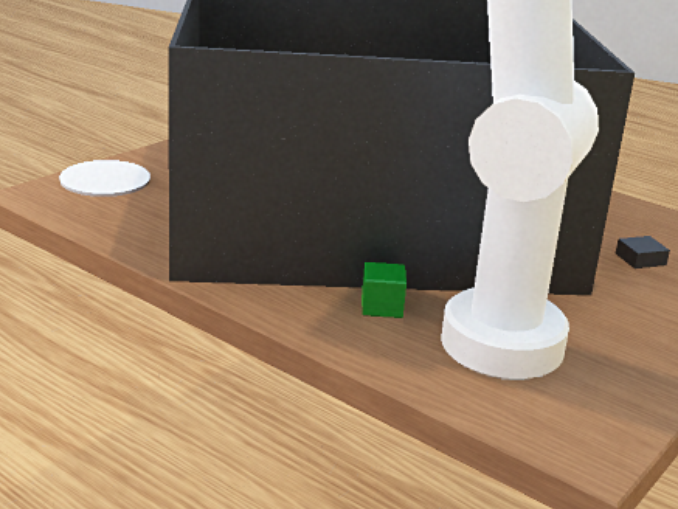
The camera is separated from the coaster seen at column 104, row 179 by 1125 millimetres.
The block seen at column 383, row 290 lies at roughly 883 millimetres from the camera.
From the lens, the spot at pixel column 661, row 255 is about 1023 millimetres away.
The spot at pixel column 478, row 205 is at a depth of 912 millimetres.
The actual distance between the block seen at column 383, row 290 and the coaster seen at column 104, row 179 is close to 403 millimetres.
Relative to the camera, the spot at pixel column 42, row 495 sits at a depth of 1632 millimetres.
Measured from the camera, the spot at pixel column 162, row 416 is 1843 millimetres away.
